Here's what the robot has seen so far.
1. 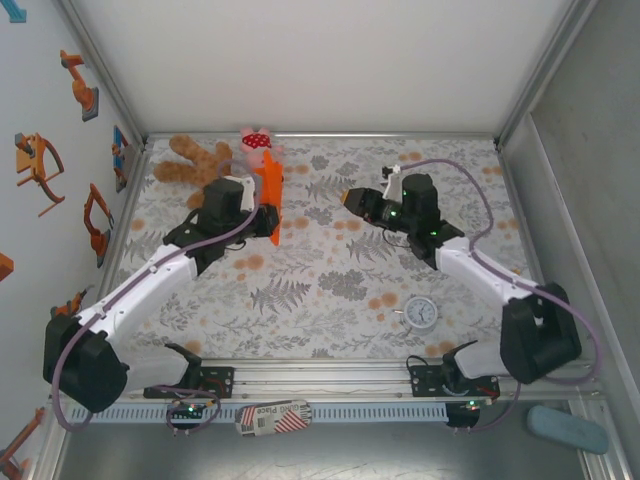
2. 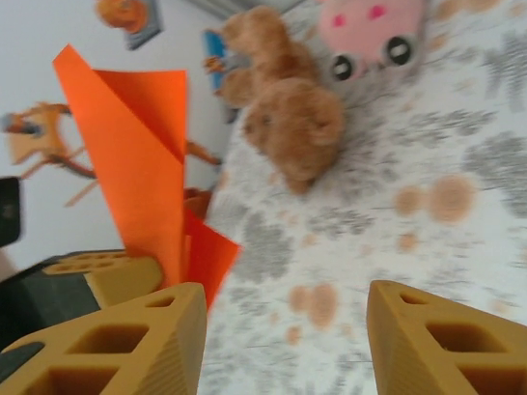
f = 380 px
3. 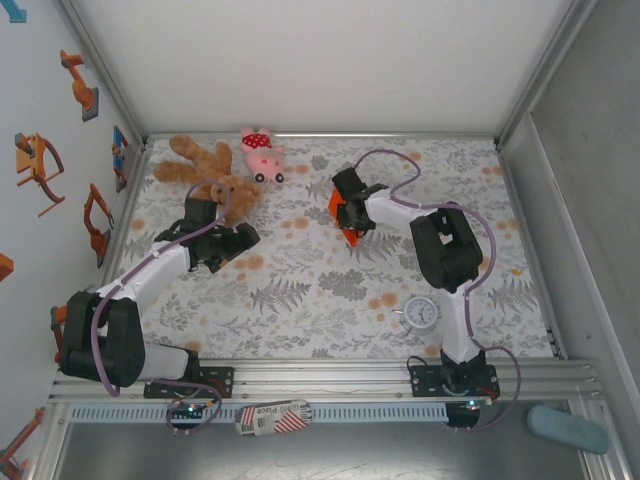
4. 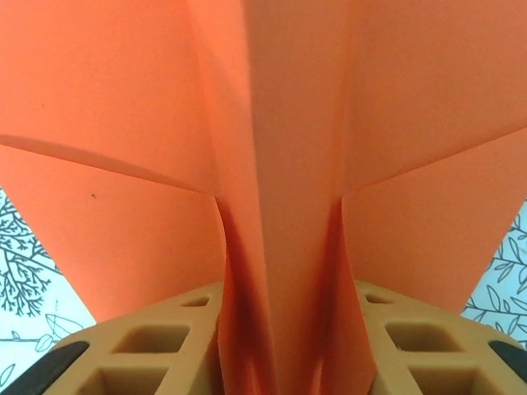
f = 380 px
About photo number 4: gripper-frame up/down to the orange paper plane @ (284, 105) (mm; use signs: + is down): -50
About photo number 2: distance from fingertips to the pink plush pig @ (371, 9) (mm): 344
